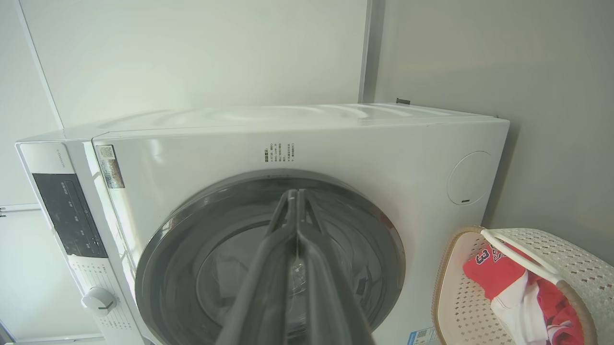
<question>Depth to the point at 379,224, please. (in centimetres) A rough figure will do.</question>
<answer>Roughly 42 cm.</answer>
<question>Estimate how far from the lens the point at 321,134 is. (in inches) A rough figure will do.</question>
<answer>15 in or so.</answer>
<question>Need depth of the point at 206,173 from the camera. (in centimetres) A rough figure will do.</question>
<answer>It's roughly 37 cm from the lens.</answer>
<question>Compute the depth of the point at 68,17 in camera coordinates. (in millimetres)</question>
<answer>It's 691 mm away.</answer>
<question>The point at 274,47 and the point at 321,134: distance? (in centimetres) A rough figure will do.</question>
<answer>Somewhere around 63 cm.</answer>
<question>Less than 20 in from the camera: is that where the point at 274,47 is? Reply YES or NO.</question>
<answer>NO</answer>
